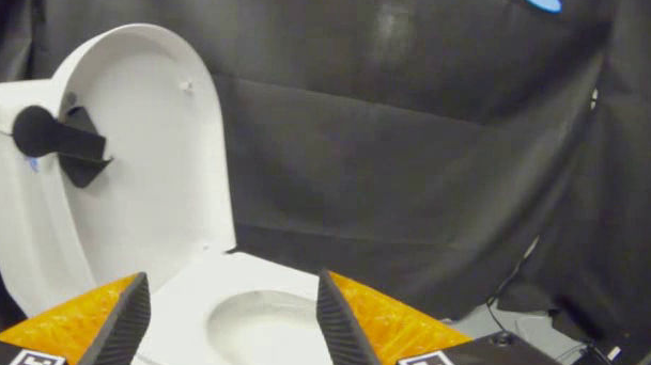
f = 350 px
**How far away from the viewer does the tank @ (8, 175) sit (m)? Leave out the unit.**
0.242

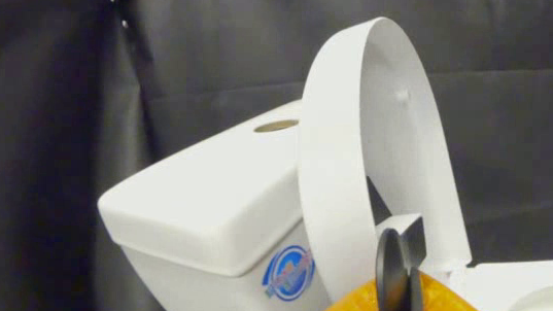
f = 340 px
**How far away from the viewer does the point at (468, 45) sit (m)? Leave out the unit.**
0.508

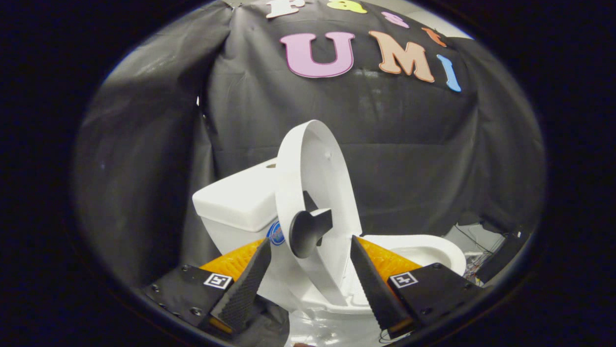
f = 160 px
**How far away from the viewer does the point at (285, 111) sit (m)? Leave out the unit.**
0.570

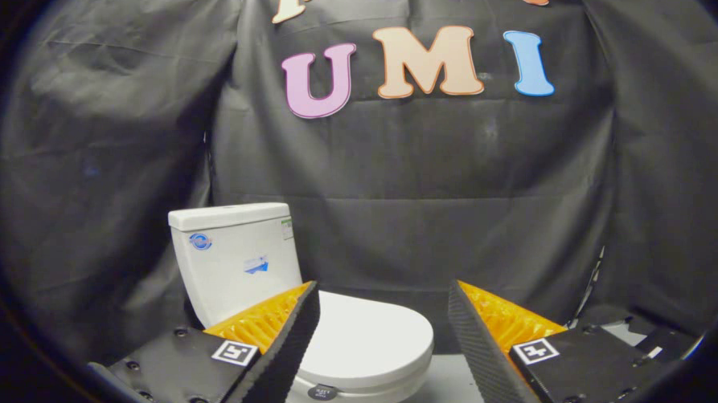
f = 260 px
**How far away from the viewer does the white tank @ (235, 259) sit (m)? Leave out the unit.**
0.573

